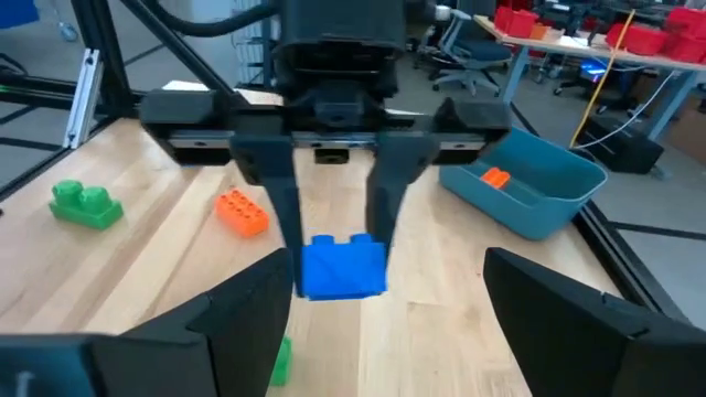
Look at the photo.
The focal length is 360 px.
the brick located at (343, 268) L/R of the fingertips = left
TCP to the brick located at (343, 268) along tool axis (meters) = 0.035
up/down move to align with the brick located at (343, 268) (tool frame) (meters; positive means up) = -0.024
